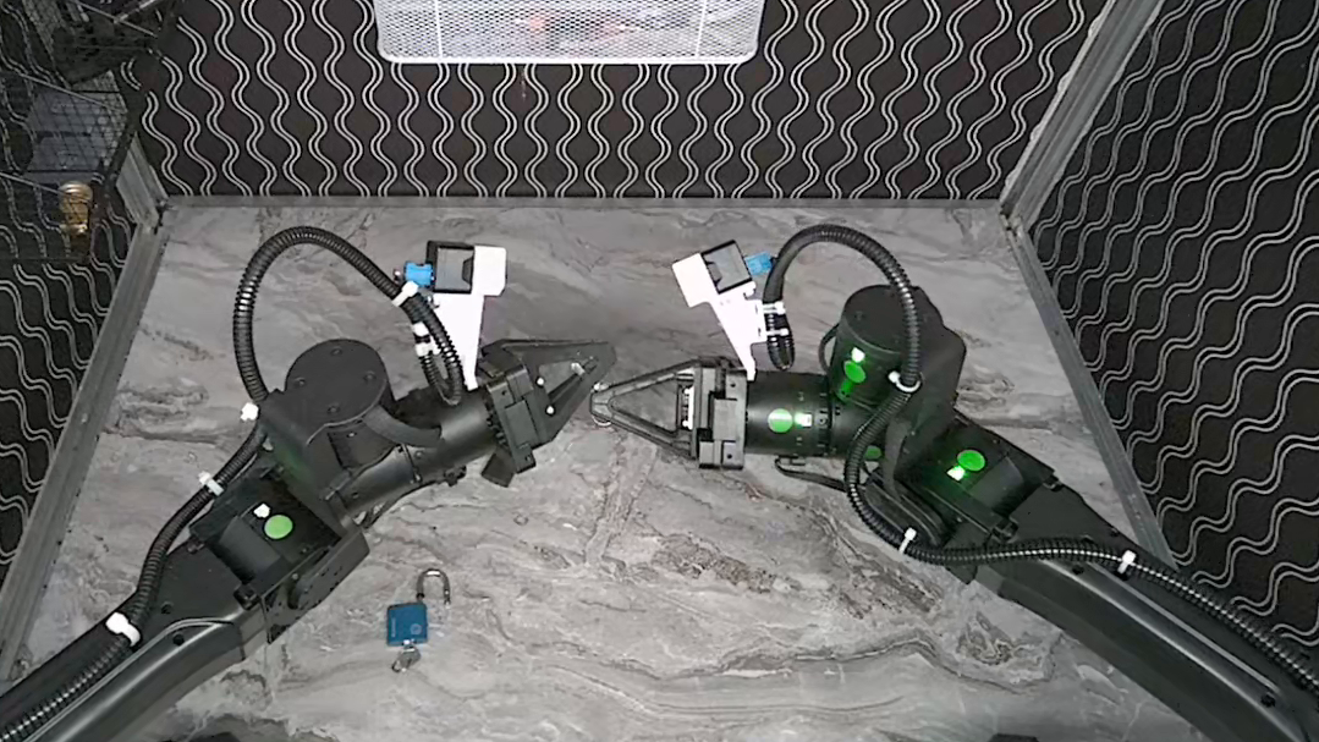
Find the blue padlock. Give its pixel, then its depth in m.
(406, 622), 0.863 m
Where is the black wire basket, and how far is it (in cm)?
(4, 148), 94.2 cm
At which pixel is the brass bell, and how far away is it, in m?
(73, 194), 0.823 m
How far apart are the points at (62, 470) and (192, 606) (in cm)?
64.3
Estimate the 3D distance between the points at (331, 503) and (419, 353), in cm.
10.6
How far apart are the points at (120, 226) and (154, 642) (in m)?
0.87
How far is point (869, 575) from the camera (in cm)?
90.7
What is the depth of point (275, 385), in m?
1.05
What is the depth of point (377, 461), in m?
0.53
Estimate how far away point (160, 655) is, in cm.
47.3
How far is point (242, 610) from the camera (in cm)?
49.5
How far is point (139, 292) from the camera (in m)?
1.15
